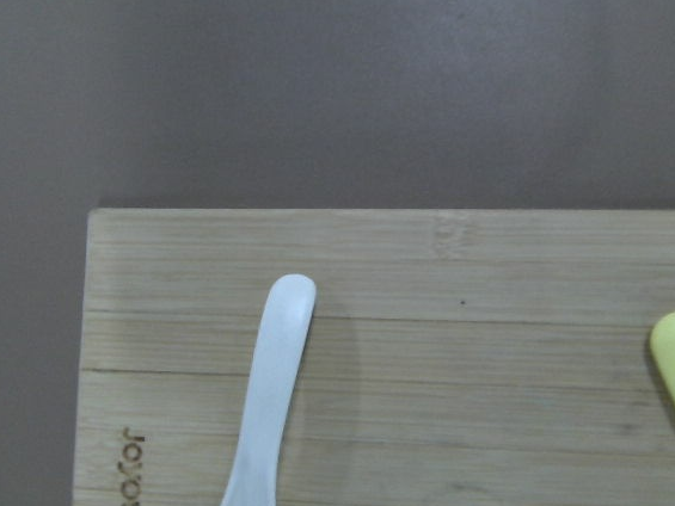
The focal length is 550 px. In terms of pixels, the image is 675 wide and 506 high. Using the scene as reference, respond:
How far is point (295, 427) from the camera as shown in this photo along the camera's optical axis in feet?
0.679

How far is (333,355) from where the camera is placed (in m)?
0.207

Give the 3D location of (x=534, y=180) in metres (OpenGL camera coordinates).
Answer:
(0.079, 0.029, -0.218)

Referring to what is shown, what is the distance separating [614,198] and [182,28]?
0.194 meters

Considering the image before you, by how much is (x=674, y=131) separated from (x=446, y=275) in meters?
0.108

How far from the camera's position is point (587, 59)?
8.60 inches

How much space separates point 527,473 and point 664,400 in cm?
5.4

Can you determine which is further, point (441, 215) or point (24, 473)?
point (24, 473)

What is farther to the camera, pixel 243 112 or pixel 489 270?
pixel 243 112

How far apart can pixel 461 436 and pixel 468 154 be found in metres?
0.109

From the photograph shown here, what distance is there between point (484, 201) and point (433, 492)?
0.112 metres

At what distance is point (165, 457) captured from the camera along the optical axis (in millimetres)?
212

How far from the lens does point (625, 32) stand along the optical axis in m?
0.217

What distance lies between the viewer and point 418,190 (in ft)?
0.732

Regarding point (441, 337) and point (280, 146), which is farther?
point (280, 146)

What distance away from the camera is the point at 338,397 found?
205 mm

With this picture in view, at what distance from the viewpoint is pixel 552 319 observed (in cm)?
19.7

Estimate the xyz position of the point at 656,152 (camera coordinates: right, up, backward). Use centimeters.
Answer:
(12.5, 4.0, -21.3)

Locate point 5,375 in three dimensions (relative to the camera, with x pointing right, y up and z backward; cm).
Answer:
(-14.1, -5.2, -23.9)

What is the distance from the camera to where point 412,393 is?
20.2cm

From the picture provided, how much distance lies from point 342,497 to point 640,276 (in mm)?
134
